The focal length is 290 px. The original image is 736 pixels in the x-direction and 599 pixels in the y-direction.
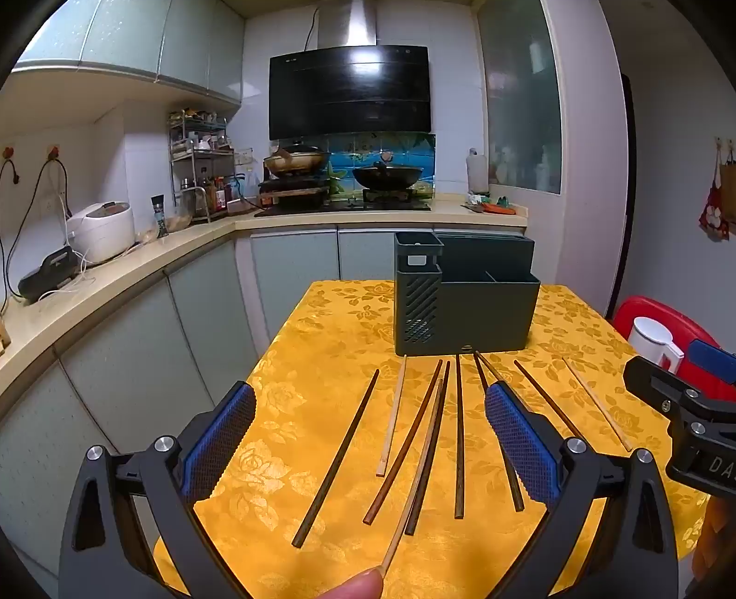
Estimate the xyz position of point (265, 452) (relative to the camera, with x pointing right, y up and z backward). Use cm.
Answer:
(-10.6, -15.6, -24.9)

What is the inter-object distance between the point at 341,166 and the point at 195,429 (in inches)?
62.77

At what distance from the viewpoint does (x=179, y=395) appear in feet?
2.30

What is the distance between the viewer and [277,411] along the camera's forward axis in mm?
306

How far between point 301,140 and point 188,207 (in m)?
0.71

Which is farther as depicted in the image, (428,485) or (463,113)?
(463,113)

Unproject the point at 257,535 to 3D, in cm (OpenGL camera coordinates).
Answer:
(-9.2, -19.5, -16.4)

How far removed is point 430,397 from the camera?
0.32m

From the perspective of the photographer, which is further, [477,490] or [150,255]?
[150,255]

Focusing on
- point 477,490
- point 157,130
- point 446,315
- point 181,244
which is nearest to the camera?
point 477,490

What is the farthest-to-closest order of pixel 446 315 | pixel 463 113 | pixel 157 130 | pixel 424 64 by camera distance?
pixel 463 113 → pixel 424 64 → pixel 157 130 → pixel 446 315

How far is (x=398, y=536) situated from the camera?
169 mm

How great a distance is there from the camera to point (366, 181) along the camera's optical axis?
1.17 metres

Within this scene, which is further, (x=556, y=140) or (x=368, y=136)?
(x=368, y=136)

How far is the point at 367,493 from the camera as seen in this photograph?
0.690 ft

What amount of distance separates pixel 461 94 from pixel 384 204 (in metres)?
0.87

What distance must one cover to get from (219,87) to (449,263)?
1520 mm

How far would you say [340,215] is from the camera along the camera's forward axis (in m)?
1.03

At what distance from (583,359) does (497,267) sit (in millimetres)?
213

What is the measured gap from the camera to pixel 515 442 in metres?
0.08

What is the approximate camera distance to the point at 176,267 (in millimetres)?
719

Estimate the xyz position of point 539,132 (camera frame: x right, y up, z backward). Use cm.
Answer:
(63.3, 62.4, -78.4)

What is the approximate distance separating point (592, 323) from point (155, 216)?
147.4 cm
